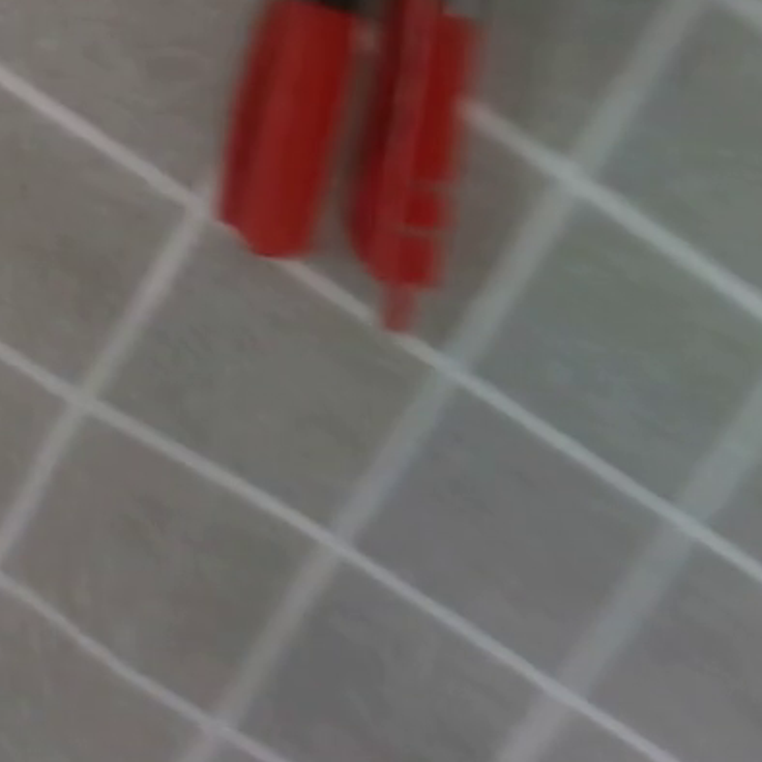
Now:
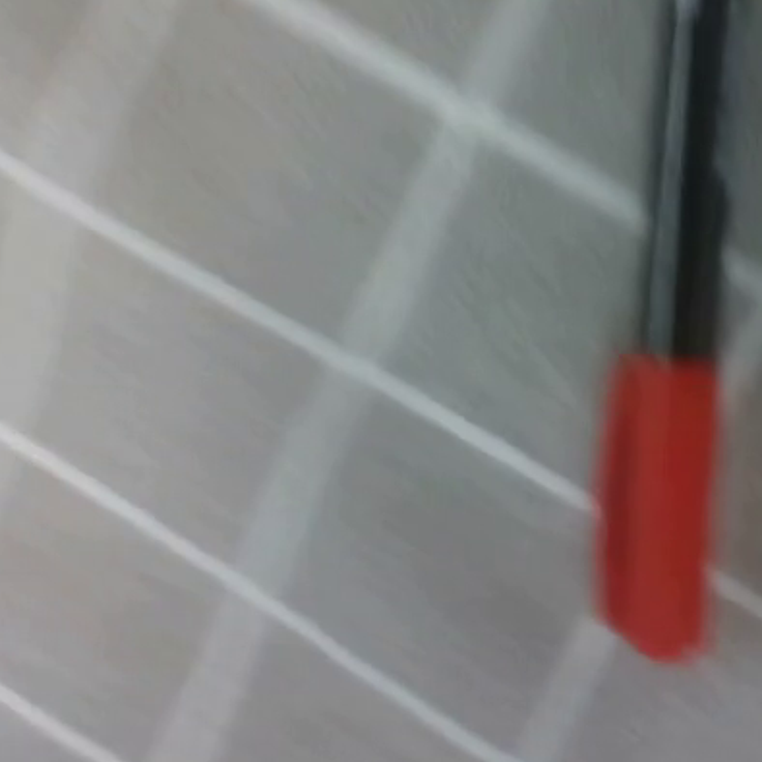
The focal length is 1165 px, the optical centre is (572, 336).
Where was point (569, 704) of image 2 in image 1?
[112, 361]
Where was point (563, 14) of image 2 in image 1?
out of view
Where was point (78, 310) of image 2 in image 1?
out of view
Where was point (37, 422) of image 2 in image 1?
out of view
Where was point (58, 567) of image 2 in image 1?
out of view
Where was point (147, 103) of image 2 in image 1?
out of view
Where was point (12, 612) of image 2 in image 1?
out of view
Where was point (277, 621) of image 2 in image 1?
out of view
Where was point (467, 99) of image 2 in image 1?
out of view
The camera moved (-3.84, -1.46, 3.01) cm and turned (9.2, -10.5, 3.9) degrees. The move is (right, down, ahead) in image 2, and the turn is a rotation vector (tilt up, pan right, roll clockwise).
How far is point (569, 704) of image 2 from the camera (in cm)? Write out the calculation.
Same point in image 1: (112, 361)
Lens distortion: small
Corrected for the turn = (112, 361) rotated by (-9.2, 10.5, -3.9) degrees = (348, 568)
Disparity in x = 348 - 569 = -221 px
Pixels from centre = 348 - 572 = -224 px
Depth = (focal length * move right - pixels from centre * move ahead) / disparity = (1165 * (-3.84) - (-224) * 3.01) / (-221) = (-4473.6 - (-674.24)) / (-221) = -3799.36 / (-221) = 17.2 cm
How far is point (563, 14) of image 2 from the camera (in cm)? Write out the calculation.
Same point in image 1: out of view, so can't triangulate
Estimated depth ≈ 16.0 cm
